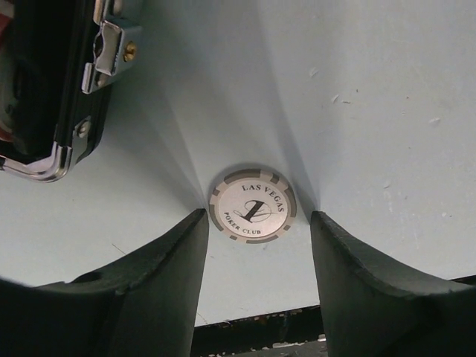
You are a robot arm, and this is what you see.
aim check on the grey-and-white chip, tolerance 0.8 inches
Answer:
yes
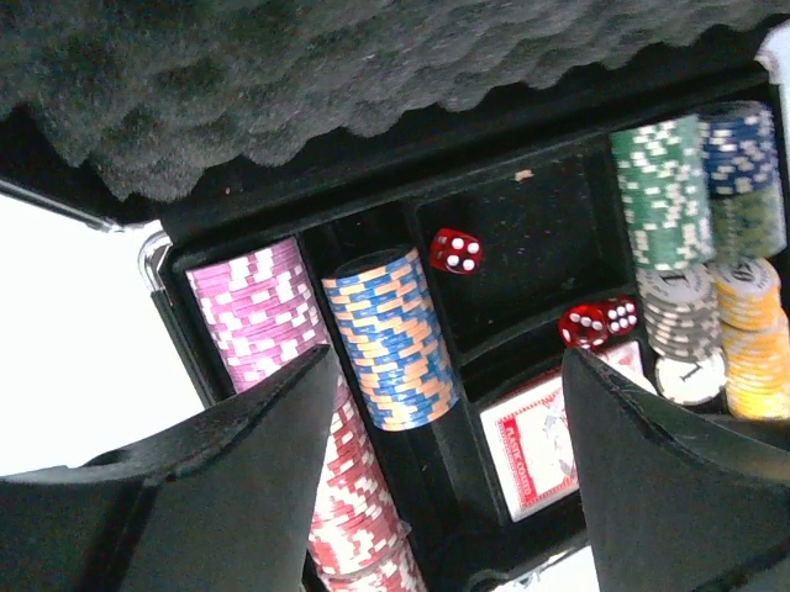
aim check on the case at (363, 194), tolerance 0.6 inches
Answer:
no
